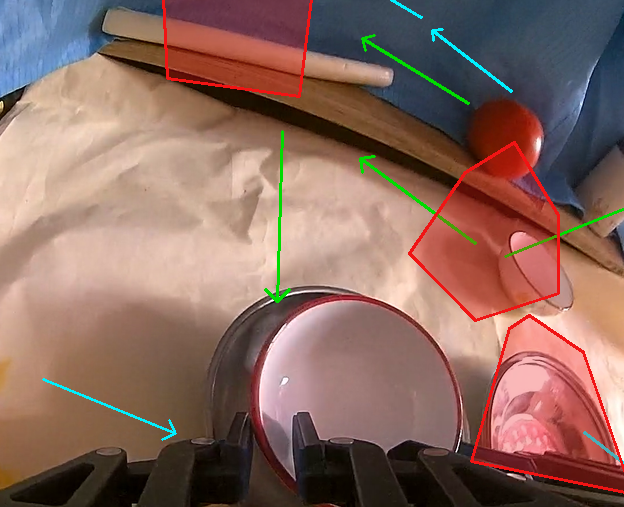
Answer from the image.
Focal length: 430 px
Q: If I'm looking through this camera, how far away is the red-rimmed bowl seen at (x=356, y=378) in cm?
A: 16.8 cm
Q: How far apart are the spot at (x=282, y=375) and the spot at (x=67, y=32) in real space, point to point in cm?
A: 25.4 cm
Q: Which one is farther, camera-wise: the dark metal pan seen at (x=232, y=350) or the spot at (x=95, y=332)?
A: the spot at (x=95, y=332)
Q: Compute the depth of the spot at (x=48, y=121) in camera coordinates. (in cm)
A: 25.2 cm
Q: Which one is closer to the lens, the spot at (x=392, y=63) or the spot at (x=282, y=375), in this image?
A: the spot at (x=282, y=375)
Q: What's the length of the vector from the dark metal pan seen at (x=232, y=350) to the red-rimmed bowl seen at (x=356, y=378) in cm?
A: 5.2 cm
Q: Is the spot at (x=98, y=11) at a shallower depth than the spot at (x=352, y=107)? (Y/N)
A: Y
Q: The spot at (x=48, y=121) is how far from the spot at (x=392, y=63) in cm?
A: 28.0 cm
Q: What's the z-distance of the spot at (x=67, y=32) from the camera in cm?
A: 22.3 cm
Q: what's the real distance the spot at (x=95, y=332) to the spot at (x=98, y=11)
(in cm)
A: 21.9 cm
